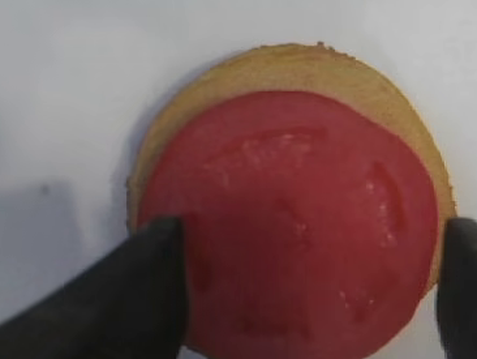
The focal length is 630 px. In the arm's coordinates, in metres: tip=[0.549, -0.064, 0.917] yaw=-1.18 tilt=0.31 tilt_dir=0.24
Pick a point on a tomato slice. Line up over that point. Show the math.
Tomato slice: at (306, 205)
Spot straight below the gripper: (305, 211)
Offset right in the picture ≈ 0.001 m
Offset up in the picture ≈ 0.002 m
Picture right, in the arm's axes = (cos(yaw), sin(yaw)) = (cos(-1.18), sin(-1.18)) = (0.381, -0.925)
Picture up, in the arm's axes = (-sin(yaw), cos(yaw)) = (0.925, 0.381)
Move = offset right × picture right + offset up × picture up = 0.001 × (0.381, -0.925) + 0.002 × (0.925, 0.381) = (0.002, 0.000) m
New position = tip + move = (0.549, -0.064) + (0.002, 0.000) = (0.551, -0.064) m
Length of the move = √(0.002² + 0.000²) = 0.002 m
Lined up to begin with (within 0.02 m)? 0.002 < 0.02, so yes
